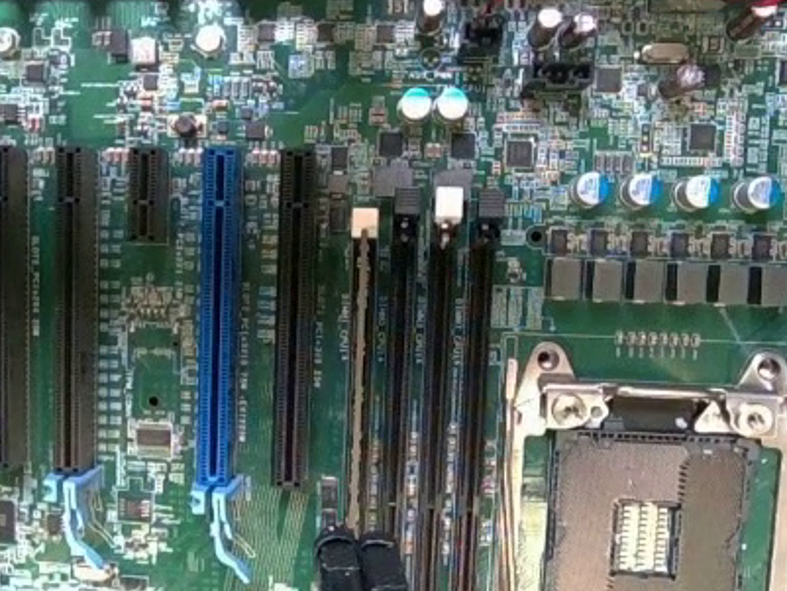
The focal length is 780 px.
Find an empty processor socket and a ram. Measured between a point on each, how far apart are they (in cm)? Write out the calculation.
Empty processor socket: pixel (644, 538), depth ≈ 20.6 cm
Ram: pixel (358, 379), depth ≈ 20.7 cm
Offset across the image ≈ 8.8 cm
Depth offset = 20.7 − 20.6 = 0.1 cm
Straight-line distance = √(offset across the image² + depth offset²) = √(8.8² + 0.1²) = 8.8 cm
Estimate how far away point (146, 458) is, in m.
0.221
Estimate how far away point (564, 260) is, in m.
0.198
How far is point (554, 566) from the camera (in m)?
0.208
